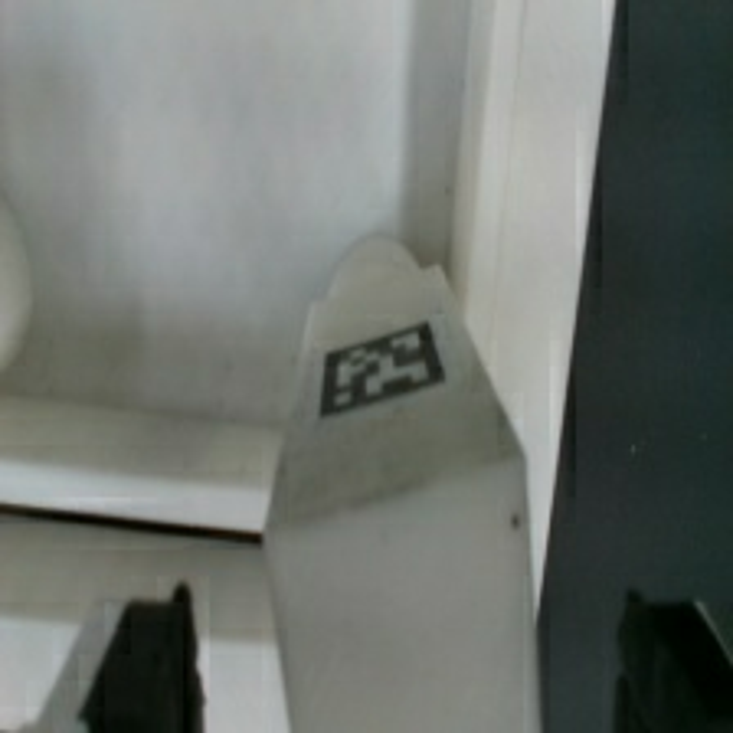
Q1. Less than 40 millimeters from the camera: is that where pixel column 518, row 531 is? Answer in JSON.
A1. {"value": false}

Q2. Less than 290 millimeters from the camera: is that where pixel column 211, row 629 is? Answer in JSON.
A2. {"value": true}

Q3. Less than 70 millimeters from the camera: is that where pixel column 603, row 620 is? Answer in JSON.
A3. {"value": false}

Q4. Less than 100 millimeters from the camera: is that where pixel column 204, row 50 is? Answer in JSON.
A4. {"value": false}

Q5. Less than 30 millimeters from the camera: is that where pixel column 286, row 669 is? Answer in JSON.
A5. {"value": false}

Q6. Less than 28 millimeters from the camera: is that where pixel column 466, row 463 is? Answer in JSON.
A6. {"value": false}

